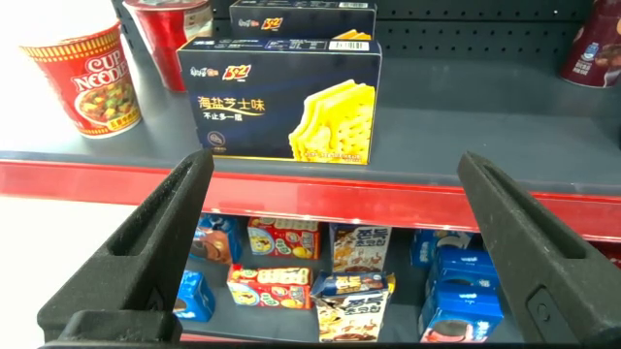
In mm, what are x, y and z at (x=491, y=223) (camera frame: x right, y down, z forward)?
(60, 14, 104)

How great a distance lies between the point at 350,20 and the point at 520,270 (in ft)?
1.070

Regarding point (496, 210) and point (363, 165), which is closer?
point (496, 210)

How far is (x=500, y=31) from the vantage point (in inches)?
19.74

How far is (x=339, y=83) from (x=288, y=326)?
0.518 m

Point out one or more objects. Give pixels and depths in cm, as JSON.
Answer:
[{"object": "dark blue cracker box", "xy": [281, 102], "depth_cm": 28.9}]

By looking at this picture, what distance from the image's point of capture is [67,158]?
33.7cm

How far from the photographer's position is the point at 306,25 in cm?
35.9

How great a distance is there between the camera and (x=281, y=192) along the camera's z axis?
0.321 meters

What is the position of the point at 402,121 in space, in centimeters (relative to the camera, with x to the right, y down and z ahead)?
(11.1, -7.1, 38.0)

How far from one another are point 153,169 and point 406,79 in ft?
1.205

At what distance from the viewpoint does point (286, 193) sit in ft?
1.051

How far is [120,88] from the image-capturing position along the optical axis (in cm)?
34.7

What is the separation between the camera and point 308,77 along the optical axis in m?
0.272

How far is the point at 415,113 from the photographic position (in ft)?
1.288

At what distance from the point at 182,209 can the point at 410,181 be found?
0.245 meters

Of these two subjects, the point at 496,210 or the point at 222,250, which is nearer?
the point at 496,210

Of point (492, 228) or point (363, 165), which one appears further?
point (363, 165)
